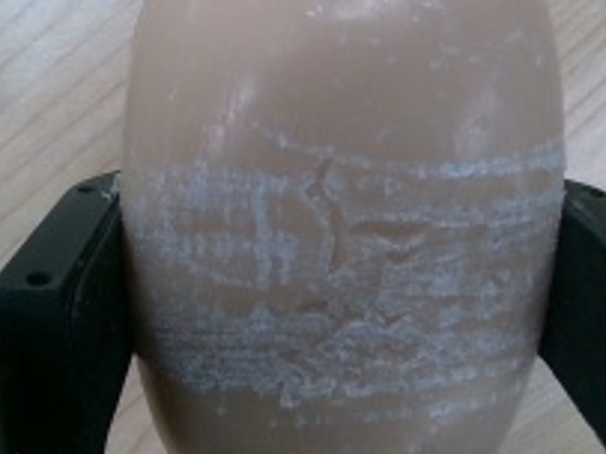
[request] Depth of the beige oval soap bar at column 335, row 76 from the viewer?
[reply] Looks like 6.2 centimeters.
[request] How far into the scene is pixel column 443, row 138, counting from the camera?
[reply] Roughly 6.5 centimeters from the viewpoint.
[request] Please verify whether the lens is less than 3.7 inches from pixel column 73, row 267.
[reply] Yes
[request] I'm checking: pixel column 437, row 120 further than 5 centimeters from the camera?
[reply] Yes
